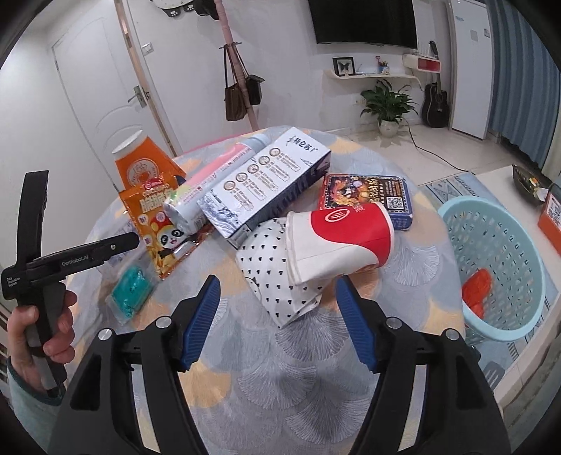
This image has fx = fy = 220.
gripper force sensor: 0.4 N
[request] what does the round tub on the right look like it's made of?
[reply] it looks like plastic.
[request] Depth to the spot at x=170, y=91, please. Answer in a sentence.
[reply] The distance from the camera to the spot at x=170, y=91 is 127.4 centimeters.
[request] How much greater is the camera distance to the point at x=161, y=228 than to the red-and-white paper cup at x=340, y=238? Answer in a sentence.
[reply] The front-to-back separation from the red-and-white paper cup at x=340, y=238 back to the point at x=161, y=228 is 8.7 centimeters.
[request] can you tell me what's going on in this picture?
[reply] a bunch of boxes, packets and cups are piled on a grey table in a room, with black gripper jaws at the bottom edge and a hand holding a black tool on the left.
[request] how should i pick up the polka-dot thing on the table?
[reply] grip it gently, since it looks thin and already crushed.
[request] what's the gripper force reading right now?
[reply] the gripper force is reading 0.4 N.
